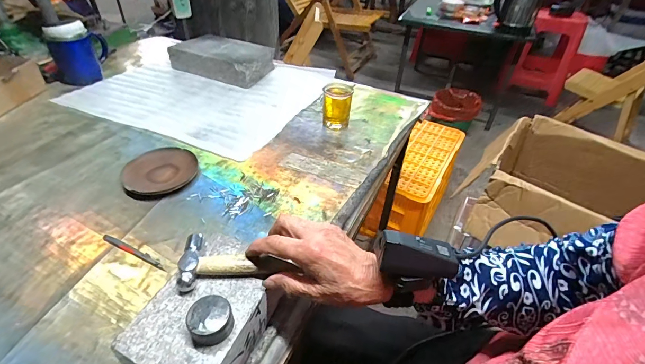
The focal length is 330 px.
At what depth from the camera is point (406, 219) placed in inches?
42.58

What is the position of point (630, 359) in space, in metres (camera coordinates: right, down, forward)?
(0.158, 0.091, 0.170)

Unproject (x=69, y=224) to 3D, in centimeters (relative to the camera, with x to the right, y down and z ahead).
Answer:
(-34.7, 5.9, 45.6)

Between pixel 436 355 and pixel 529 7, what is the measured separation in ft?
5.19

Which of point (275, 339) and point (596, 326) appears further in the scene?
point (275, 339)

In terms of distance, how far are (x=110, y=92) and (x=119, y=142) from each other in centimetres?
21.1

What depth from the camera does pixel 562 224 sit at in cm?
45.4

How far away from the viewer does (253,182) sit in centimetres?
54.8

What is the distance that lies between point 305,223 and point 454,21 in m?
1.60

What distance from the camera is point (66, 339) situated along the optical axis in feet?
1.14

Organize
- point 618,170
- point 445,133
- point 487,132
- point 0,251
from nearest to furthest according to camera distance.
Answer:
point 0,251 < point 618,170 < point 445,133 < point 487,132

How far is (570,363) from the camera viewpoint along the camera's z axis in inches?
7.65

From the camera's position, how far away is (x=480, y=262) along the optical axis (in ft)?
1.09

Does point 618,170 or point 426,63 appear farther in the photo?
point 426,63

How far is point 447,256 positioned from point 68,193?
1.808 ft

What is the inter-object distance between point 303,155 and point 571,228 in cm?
42.3

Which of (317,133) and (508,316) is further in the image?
(317,133)

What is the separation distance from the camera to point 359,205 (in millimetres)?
513

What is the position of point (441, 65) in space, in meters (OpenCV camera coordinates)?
(0.949, -0.923, 2.637)

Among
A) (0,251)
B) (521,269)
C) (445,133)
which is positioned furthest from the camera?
(445,133)

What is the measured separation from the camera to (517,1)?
4.628 feet

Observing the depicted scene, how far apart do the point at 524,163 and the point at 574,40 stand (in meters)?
1.79

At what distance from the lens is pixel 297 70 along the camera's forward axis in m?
0.92
